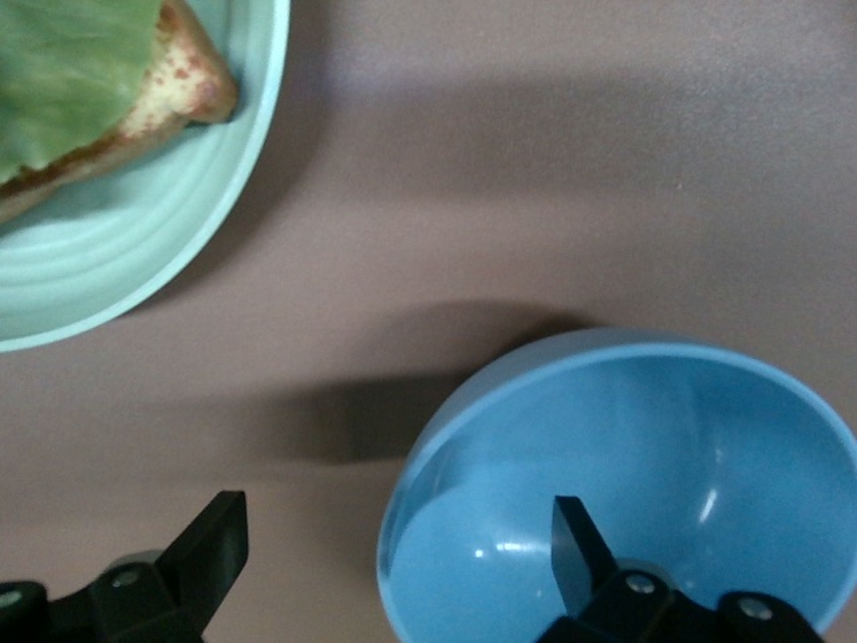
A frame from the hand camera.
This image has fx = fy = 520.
<question>Sweeping sideways from the photo's centre, which direction gets you to the edge without ever passing the lettuce at pixel (75,56), right or left?</question>
<answer>right</answer>
<question>From the camera's perspective, should a hand pushing the lettuce at pixel (75,56) sideways away from the gripper start on its right or left side?</question>
<answer>right</answer>
